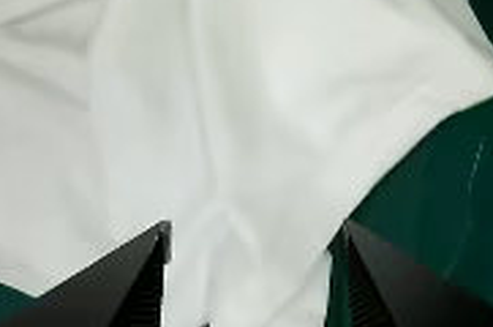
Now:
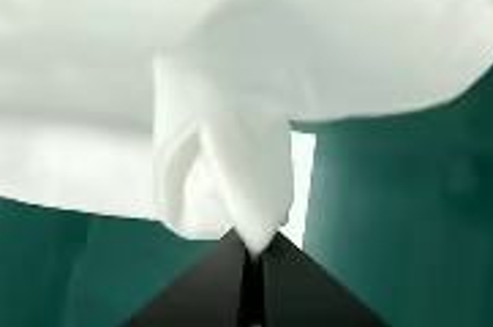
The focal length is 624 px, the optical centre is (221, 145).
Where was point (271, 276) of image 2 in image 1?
on the gripper
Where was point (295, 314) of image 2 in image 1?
on the gripper
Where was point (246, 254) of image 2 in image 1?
on the gripper
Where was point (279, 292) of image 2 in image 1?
on the gripper
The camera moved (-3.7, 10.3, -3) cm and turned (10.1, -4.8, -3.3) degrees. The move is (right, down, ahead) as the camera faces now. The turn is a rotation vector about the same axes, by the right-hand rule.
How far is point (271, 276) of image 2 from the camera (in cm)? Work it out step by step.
Same point in image 1: it moves with the camera, so can't triangulate
Depth ≈ 13.1 cm
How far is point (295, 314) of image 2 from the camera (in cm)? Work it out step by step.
Same point in image 1: it moves with the camera, so can't triangulate
Depth ≈ 11.2 cm
